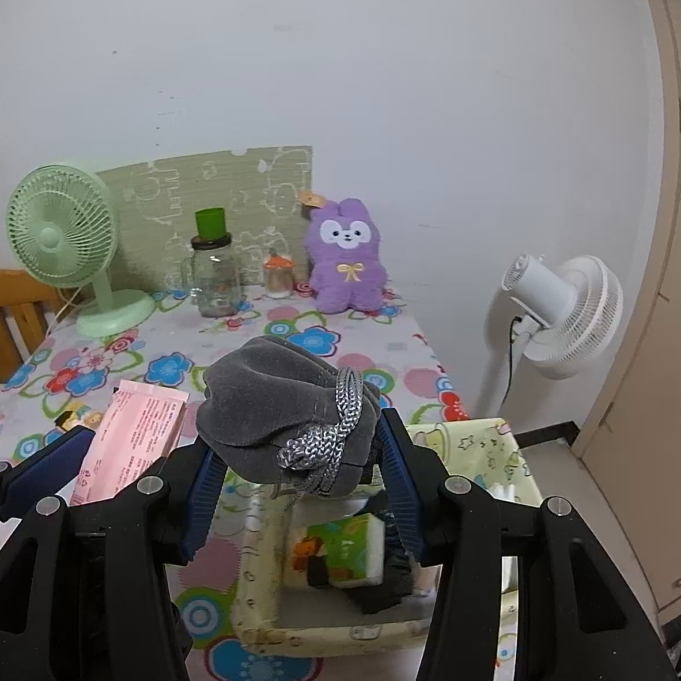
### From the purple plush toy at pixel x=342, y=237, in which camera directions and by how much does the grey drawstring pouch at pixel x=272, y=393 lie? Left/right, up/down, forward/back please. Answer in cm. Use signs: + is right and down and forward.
[-7.7, 17.4, -51.3]

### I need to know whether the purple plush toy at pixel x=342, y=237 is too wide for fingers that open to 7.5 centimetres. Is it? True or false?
true

